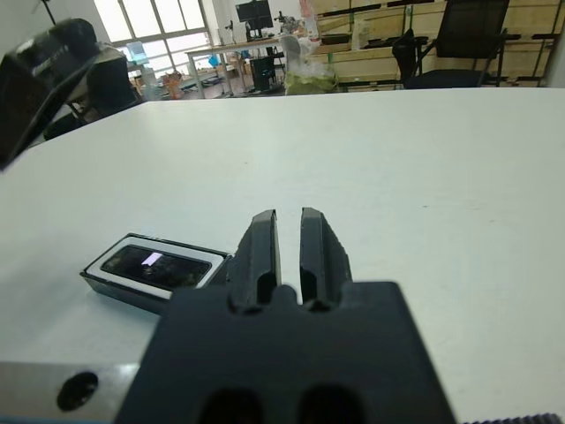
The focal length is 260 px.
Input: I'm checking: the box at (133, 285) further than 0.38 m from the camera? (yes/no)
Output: No.
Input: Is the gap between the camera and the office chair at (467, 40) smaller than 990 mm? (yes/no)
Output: No.
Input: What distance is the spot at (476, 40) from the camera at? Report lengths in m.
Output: Approximately 1.829 m.
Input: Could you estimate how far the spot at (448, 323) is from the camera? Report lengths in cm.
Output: Approximately 15.0 cm.
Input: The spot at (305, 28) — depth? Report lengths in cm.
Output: Approximately 281.8 cm.
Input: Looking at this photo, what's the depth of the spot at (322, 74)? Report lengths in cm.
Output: Approximately 237.7 cm.
